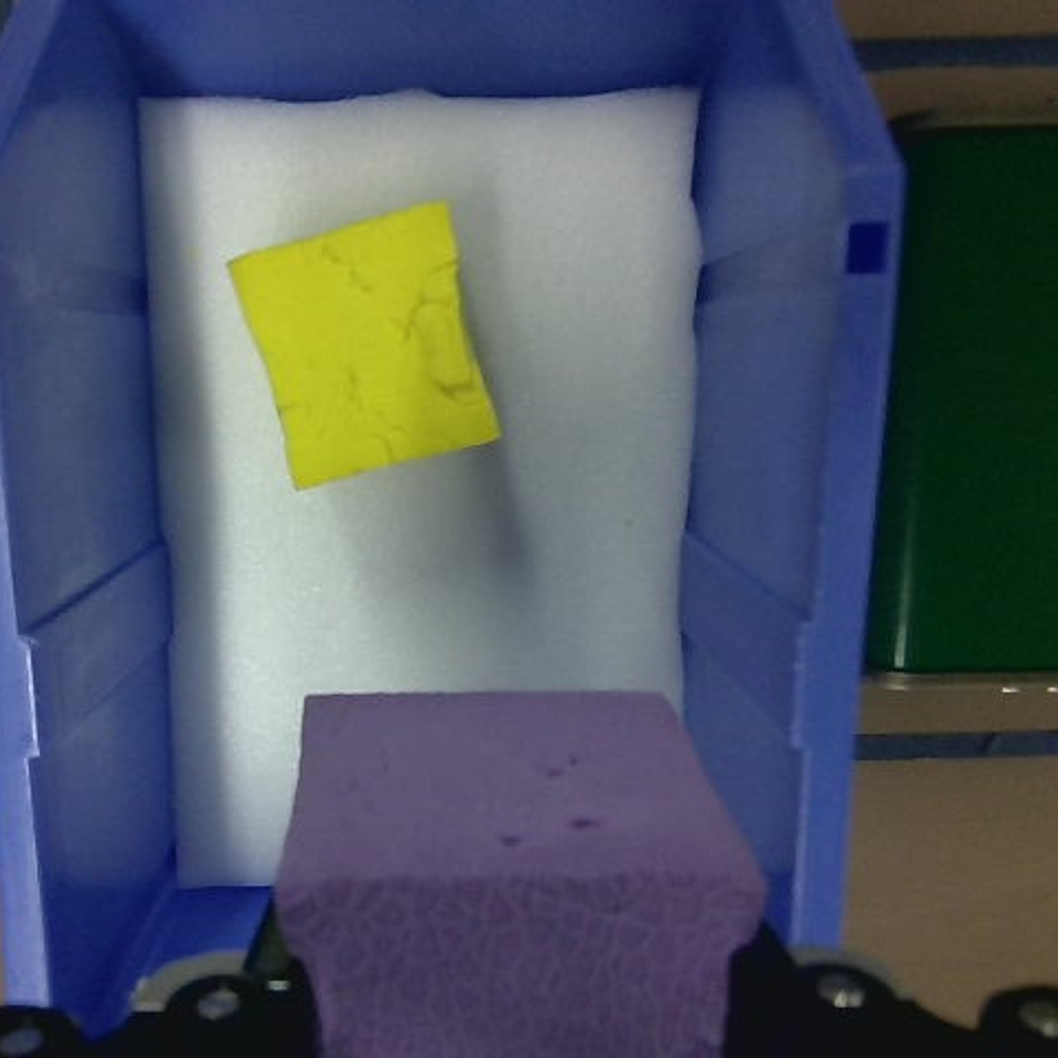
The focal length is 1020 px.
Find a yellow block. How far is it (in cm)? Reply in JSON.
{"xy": [360, 340], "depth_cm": 25.7}
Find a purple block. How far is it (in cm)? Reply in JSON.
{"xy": [521, 873], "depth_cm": 11.4}
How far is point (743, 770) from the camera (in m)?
0.273
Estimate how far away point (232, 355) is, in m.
0.318
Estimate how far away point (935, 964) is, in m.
0.390
